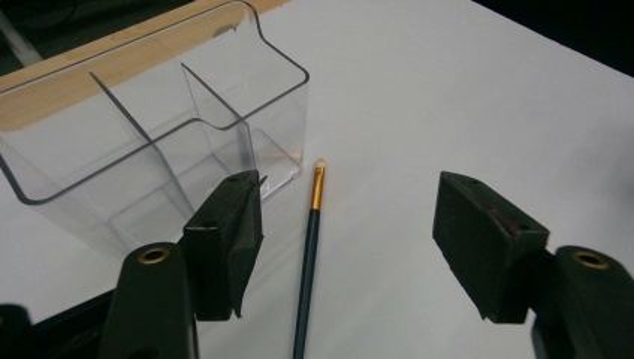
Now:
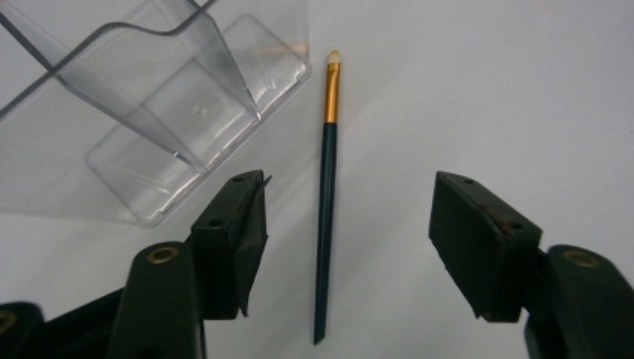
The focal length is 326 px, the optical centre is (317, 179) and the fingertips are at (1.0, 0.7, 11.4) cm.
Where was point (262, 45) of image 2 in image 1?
[265, 151]
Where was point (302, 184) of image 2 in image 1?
[289, 257]
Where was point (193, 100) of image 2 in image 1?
[208, 184]
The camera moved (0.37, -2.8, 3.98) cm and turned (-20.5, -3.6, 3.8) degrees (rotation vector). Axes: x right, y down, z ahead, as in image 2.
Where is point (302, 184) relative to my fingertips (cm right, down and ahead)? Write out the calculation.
Match in image 1: (289, 257)
Lens distortion: small
Without the rotation = (289, 257) rotated by (20.5, 3.6, -3.8) degrees = (311, 140)
Shift in y = 140 - 184 = -44 px
Pixels from centre = 140 - 179 = -39 px
Depth = (focal length * move down - pixels from centre * move ahead) / shift = (326 * (-2.8) - (-39) * 3.98) / (-44) = (-912.8 - (-155.22)) / (-44) = -757.58 / (-44) = 17.2 cm
Right of the camera = (x - centre x) * depth / focal length = (302 - 317) * 17.2 / 326 = -0.8 cm
Down from the camera = (y - centre y) * depth / focal length = (184 - 179) * 17.2 / 326 = 0.3 cm
From the fingertips = (right, down, depth) - fingertips = (-0.8, 0.3, 17.2) - (1.0, 0.7, 11.4) = (-1.8, -0.4, 5.8) cm
Would the fingertips close on that exact spot? no
